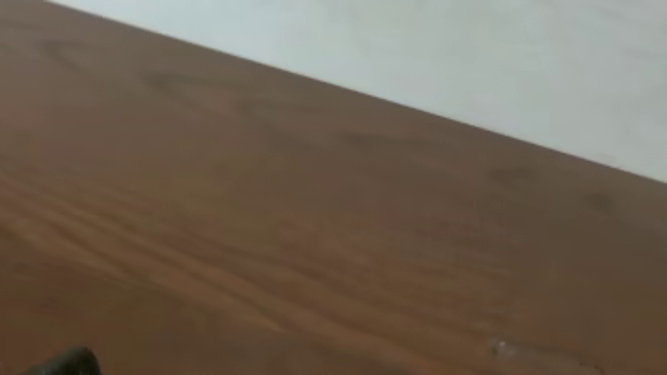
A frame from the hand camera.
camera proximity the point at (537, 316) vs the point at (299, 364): the point at (299, 364)
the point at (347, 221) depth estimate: 17.2 inches
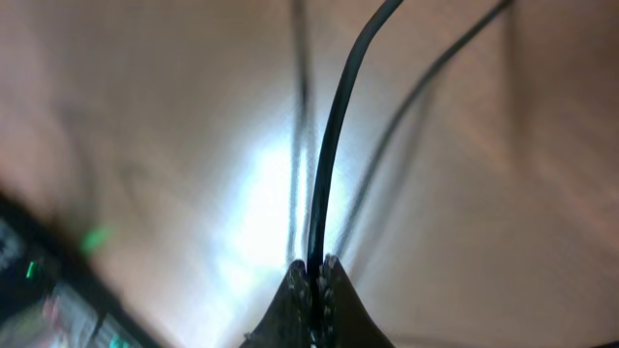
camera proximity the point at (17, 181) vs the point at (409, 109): the point at (409, 109)
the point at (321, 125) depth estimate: 9.0 inches
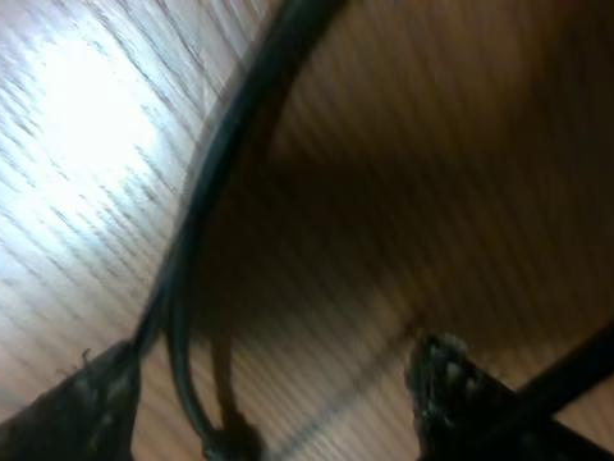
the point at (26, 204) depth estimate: 3.3 inches
